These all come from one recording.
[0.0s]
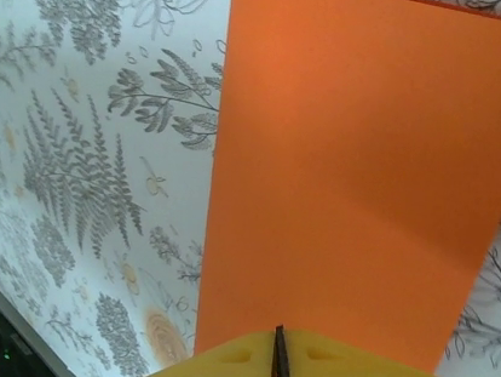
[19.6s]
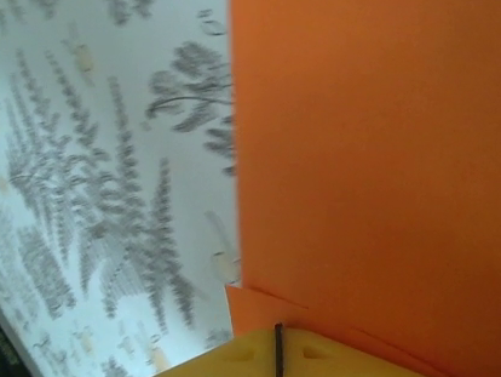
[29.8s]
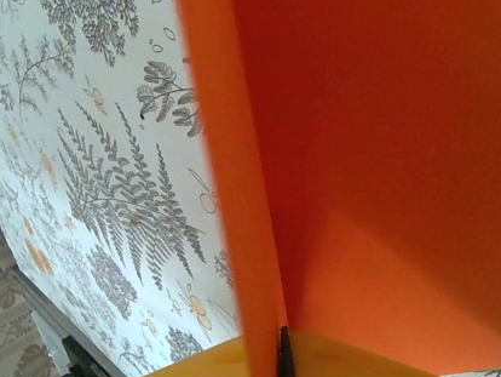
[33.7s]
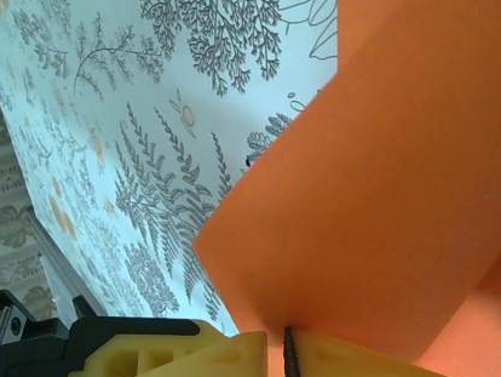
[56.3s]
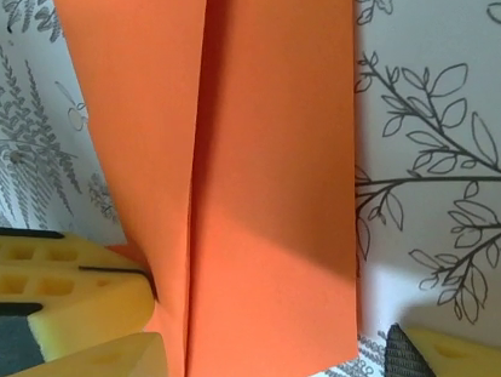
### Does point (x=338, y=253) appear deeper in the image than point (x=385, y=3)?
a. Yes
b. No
a

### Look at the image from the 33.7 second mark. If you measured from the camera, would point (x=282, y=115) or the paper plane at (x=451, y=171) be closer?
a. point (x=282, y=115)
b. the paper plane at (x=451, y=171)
b

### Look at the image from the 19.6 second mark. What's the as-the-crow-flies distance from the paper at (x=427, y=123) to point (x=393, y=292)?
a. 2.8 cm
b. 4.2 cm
a

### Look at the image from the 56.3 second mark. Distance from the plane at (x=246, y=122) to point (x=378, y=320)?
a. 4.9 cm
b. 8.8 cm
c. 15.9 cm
a

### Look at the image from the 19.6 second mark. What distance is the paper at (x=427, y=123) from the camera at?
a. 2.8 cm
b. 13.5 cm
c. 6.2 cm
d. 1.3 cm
c

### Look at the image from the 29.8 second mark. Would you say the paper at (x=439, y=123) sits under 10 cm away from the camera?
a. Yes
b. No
a

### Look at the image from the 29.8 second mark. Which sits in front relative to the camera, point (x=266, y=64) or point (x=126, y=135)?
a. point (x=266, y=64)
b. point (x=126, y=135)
a

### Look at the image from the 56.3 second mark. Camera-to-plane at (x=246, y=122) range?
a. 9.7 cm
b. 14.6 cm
a

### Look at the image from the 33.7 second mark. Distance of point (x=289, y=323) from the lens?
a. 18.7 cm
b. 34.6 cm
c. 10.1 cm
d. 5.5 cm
c

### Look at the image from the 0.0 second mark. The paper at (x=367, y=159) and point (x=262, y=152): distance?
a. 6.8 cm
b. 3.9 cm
b

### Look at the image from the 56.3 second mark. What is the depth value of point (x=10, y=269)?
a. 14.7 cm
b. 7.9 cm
a

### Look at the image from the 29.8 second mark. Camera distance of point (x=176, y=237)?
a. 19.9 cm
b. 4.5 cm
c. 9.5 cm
a

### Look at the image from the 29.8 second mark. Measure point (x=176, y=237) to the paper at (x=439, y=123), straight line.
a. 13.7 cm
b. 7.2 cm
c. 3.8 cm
a

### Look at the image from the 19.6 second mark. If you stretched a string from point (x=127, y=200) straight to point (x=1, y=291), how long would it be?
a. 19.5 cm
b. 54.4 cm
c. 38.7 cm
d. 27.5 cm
d

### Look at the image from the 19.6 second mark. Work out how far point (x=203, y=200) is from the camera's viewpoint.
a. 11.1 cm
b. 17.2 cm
a

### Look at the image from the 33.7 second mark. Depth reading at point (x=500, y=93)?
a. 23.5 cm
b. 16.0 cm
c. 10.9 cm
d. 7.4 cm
d

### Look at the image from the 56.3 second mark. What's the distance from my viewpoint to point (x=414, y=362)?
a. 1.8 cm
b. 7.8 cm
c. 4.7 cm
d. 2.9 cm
b

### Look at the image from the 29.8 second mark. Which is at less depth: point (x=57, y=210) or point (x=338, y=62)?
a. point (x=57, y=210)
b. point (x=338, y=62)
b

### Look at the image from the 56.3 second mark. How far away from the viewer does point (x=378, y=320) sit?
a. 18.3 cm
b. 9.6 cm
b

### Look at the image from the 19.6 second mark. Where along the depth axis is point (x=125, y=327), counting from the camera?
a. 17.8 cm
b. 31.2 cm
a

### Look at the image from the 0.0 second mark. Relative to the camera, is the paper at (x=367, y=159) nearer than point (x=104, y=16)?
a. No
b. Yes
b

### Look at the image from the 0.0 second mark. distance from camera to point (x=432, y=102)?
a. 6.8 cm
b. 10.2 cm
b

